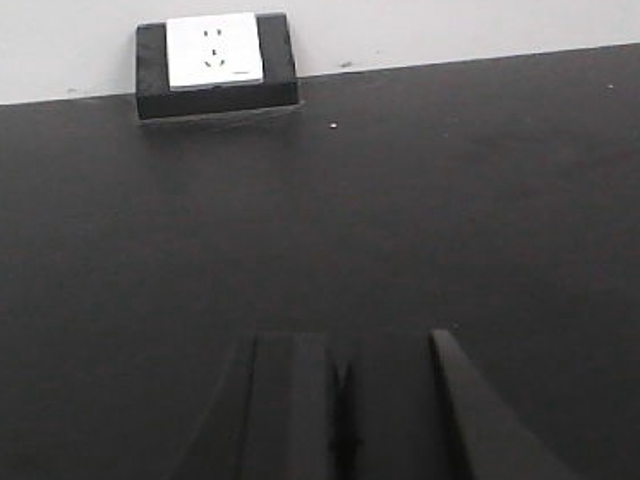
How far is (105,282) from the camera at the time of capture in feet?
1.632

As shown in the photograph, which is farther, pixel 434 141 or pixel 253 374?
pixel 434 141

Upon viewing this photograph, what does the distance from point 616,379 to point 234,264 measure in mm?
223

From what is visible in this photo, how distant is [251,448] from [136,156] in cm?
59.7

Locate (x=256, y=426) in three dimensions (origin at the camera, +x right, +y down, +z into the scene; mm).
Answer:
(-7, 20, 94)

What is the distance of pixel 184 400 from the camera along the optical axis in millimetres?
398

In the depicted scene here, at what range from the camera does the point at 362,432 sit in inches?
3.75

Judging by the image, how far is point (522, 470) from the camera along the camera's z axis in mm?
85

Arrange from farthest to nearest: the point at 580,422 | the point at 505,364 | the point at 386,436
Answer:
the point at 505,364, the point at 580,422, the point at 386,436

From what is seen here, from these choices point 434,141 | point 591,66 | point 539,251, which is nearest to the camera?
point 539,251

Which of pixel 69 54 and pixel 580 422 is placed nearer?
pixel 580 422

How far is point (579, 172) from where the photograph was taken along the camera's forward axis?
0.583m

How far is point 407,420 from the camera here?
0.097 meters

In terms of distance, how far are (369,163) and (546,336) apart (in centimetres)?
23.7

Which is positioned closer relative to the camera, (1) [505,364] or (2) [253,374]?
(2) [253,374]

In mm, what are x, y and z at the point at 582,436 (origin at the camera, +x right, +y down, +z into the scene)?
(109, 81, 360)

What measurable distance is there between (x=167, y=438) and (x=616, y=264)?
26.1 centimetres

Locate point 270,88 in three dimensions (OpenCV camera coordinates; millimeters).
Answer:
(-46, -139, 762)

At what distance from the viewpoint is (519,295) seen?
0.453 meters

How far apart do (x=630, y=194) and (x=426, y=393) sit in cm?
48.5

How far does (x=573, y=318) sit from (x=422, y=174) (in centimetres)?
19.5

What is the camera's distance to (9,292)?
0.496 m

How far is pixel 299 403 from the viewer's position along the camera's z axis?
97 millimetres
